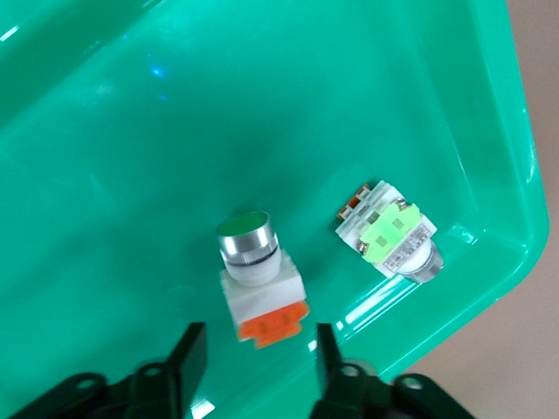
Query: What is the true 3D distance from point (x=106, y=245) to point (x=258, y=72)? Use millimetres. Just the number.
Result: 104
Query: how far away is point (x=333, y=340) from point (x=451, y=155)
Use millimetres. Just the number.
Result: 125
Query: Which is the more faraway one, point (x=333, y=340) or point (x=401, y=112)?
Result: point (x=401, y=112)
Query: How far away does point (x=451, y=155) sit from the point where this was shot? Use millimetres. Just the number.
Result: 192
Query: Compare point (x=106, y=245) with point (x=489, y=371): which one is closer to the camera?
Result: point (x=106, y=245)
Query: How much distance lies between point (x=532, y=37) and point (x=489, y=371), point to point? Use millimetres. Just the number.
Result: 279
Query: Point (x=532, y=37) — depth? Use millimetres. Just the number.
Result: 178
